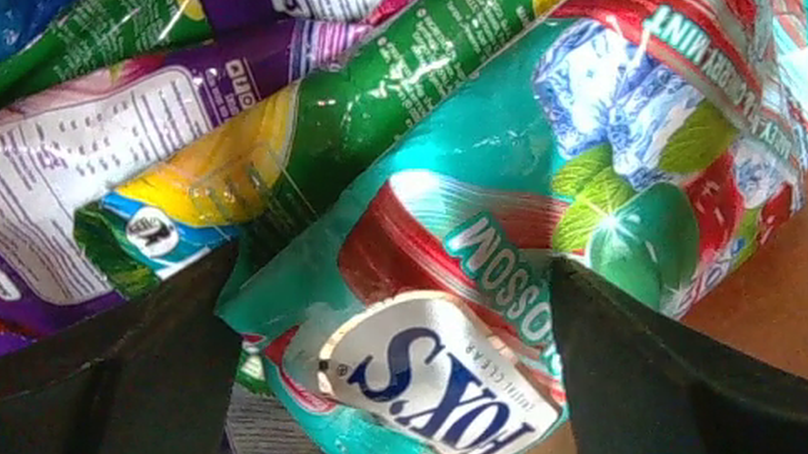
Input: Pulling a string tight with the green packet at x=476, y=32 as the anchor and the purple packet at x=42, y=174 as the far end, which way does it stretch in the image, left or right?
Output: left
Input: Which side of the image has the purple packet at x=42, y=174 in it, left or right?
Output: left
